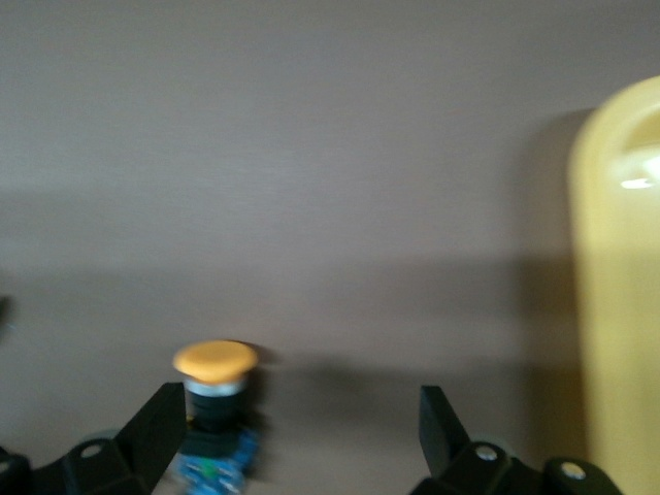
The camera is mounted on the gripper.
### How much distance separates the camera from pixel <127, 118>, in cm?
About 23.3 cm

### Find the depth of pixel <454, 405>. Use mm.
About 207 mm

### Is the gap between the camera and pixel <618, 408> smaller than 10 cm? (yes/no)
No

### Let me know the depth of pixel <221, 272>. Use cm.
About 22.7 cm

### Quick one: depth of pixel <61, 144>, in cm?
About 24.1 cm

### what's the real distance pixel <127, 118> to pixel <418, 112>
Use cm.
About 16.7 cm

